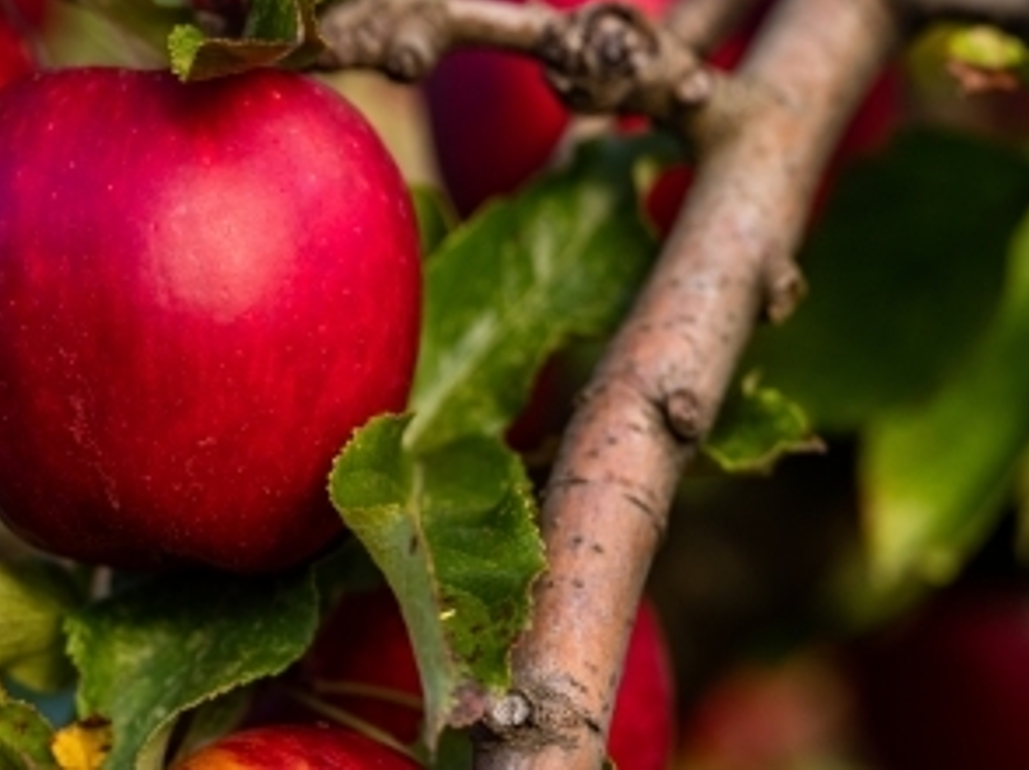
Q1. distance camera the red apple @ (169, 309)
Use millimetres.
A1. 481 millimeters

